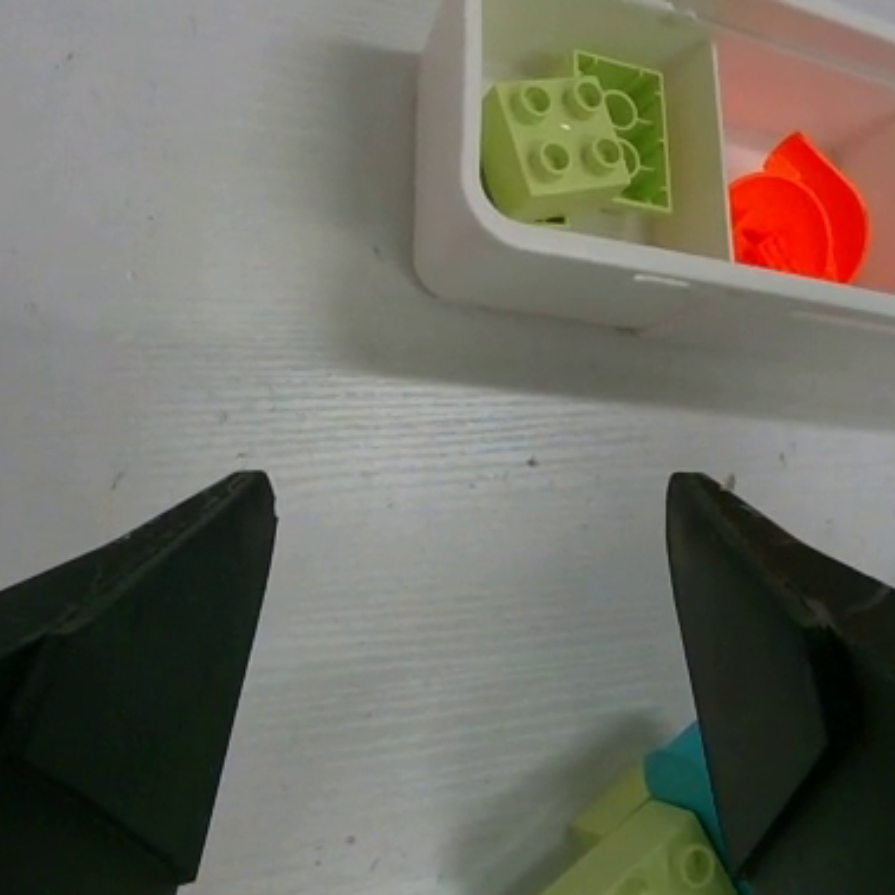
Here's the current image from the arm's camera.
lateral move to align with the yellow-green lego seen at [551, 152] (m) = right: 0.015
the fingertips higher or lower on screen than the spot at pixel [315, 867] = higher
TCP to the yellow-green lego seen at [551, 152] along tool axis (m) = 0.110
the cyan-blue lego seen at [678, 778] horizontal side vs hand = right
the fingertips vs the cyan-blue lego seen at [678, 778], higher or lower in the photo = higher
